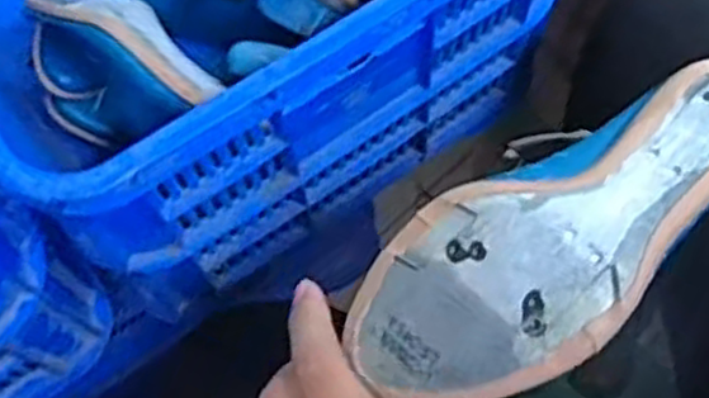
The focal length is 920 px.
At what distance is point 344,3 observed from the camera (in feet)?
2.581

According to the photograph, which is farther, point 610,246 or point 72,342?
point 72,342

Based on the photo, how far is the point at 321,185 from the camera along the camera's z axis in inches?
28.32

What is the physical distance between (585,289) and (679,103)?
11.9 centimetres

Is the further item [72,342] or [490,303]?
[72,342]

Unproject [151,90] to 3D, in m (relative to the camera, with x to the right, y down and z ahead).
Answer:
(-0.152, -0.083, 0.702)

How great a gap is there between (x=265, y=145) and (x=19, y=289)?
188 millimetres

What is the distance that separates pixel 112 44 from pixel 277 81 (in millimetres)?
229

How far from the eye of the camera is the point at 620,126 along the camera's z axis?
0.411 m

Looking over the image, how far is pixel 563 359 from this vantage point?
1.151 feet

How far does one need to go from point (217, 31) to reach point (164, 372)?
1.933ft

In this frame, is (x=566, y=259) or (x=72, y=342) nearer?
(x=566, y=259)

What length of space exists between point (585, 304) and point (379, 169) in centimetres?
43.8

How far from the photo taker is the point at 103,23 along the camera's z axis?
69.0 centimetres

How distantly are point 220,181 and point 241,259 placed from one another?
0.561 ft

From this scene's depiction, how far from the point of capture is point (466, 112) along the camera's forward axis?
0.792m

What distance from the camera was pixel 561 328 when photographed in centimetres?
35.1

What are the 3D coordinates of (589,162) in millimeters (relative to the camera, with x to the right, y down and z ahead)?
(103, -16, 396)

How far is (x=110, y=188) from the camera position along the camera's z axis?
0.505 m

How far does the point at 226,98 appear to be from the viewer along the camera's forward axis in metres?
0.516

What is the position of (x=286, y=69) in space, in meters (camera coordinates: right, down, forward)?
(-0.038, -0.074, 0.519)
